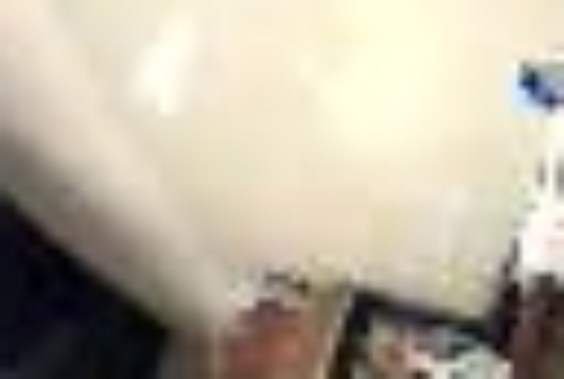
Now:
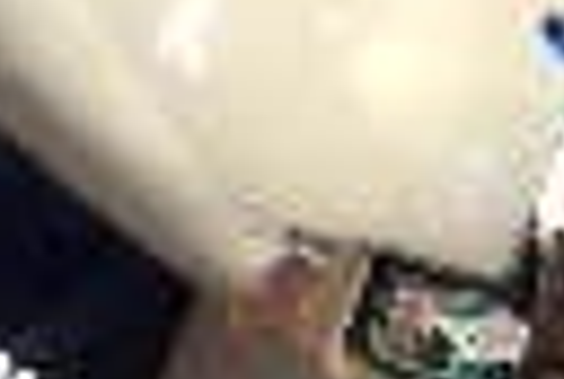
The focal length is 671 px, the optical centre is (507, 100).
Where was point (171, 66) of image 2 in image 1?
[147, 108]
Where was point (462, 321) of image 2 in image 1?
[443, 360]
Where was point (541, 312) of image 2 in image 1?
[522, 351]
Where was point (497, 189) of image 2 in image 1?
[474, 234]
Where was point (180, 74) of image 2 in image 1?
[155, 116]
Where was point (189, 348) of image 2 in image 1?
out of view
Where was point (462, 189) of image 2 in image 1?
[439, 234]
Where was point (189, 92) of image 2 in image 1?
[164, 134]
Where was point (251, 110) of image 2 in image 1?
[229, 152]
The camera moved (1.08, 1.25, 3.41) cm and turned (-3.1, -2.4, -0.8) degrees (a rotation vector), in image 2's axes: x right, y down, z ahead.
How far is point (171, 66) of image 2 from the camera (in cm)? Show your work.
Match in image 1: (147, 108)
Lens distortion: too large to triangulate
Estimated depth ≈ 177.3 cm
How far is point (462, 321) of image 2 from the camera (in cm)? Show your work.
Match in image 1: (443, 360)
Lens distortion: too large to triangulate
Estimated depth ≈ 165.5 cm
